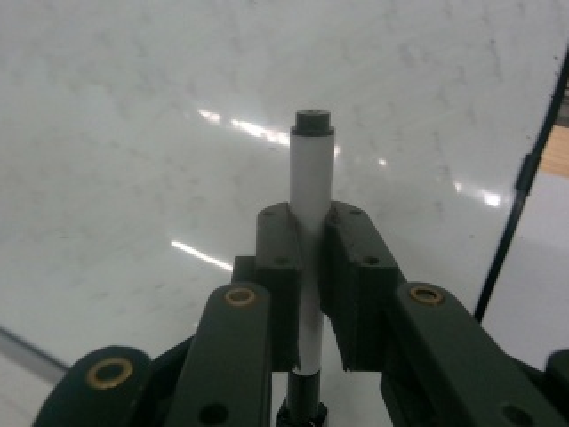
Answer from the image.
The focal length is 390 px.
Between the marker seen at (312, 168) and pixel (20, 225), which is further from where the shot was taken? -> My answer is pixel (20, 225).
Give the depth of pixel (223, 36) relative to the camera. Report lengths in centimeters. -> Somewhere near 16.3 centimeters.
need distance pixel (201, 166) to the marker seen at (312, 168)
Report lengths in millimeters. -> 83 millimeters
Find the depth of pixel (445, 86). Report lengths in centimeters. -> Its depth is about 13.9 centimeters.
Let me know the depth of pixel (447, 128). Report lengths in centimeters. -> It's 13.9 centimeters away.
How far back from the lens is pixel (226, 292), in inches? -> I'd say 2.9 inches.
